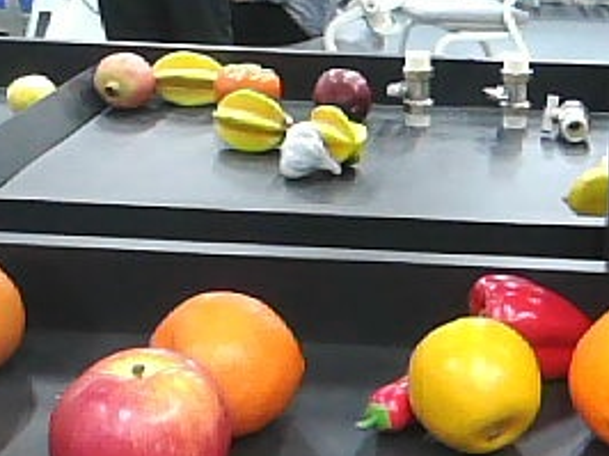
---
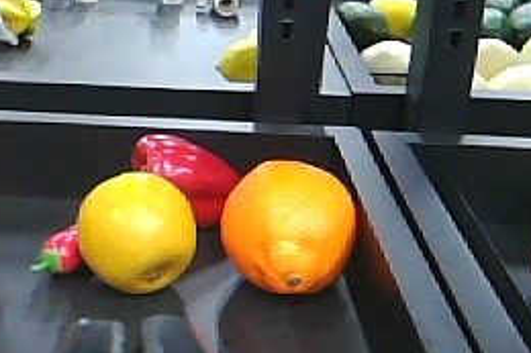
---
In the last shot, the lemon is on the left.
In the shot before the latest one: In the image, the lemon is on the right.
